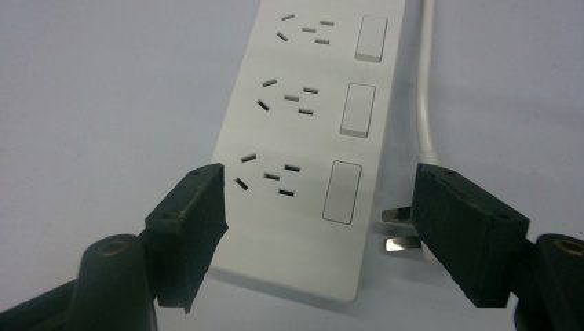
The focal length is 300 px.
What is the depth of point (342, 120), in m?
0.15
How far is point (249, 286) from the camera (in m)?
0.16
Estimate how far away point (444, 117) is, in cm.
17.6
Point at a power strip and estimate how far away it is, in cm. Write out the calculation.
Location: (299, 148)
Edge pixels: (223, 124), (381, 152)
Size in the image = sqrt((381 - 223)**2 + (152 - 124)**2) = 160 px
Physical size ~ 8.3 cm
Distance = focal length * physical size / size in the image = 300 * 8.3 / 160 = 15.6 cm
